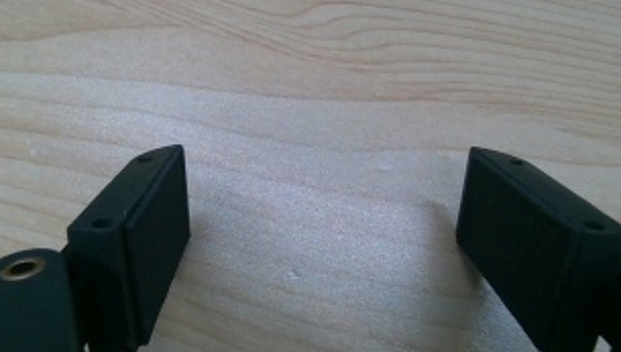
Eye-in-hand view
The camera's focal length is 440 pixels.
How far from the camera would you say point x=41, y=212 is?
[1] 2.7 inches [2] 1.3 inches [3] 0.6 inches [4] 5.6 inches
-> [4] 5.6 inches
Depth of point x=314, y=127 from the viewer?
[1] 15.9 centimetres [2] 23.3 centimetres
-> [1] 15.9 centimetres
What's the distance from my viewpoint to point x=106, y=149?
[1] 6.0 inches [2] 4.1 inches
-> [1] 6.0 inches
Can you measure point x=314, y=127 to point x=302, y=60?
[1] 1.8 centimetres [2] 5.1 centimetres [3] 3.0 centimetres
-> [3] 3.0 centimetres
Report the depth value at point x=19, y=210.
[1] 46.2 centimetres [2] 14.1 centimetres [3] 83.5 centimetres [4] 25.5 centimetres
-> [2] 14.1 centimetres
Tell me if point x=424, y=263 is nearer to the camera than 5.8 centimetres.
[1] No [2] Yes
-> [1] No
